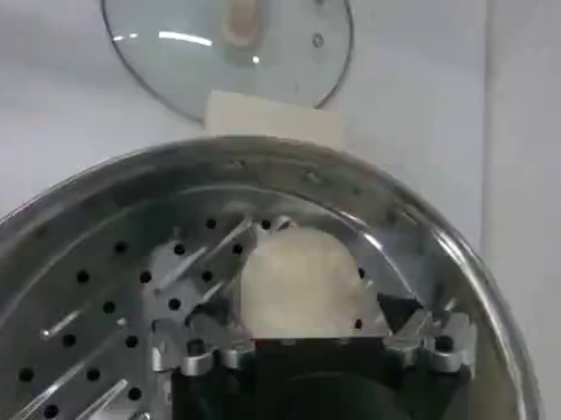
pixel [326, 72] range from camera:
453mm
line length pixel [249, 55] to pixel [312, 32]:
86mm
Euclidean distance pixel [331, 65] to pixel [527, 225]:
294mm
